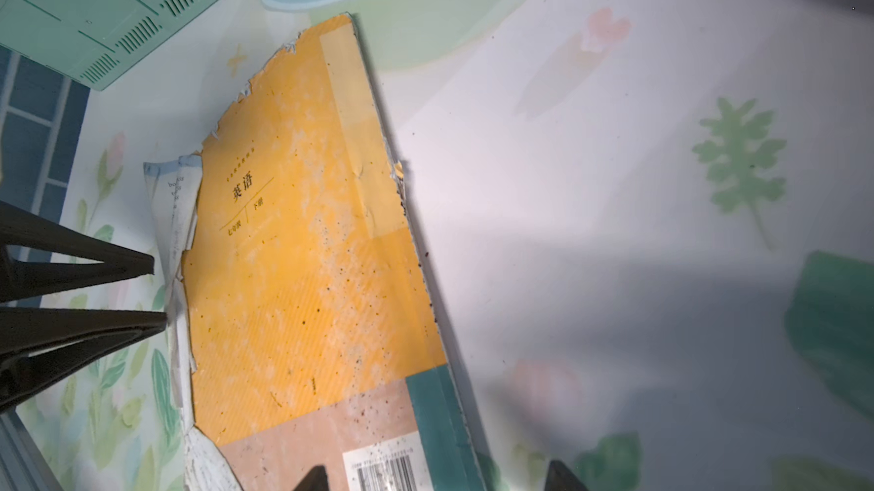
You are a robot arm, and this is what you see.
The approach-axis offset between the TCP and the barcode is 3 cm.
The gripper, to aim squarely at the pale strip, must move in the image up.
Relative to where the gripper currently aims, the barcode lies 2 cm left and 5 cm down.
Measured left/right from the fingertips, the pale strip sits 4 cm left.
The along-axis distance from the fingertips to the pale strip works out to 13 cm.
